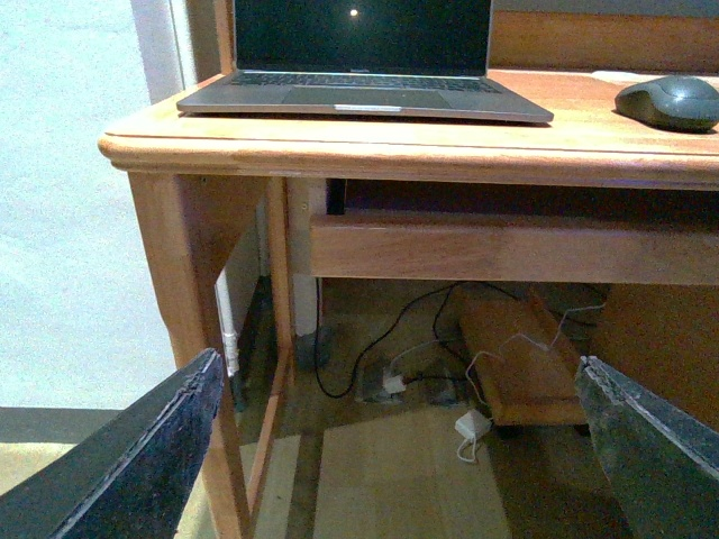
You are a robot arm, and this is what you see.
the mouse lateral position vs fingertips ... 24.0 centimeters right
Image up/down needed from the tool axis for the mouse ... up
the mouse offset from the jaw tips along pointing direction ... 29.2 centimeters
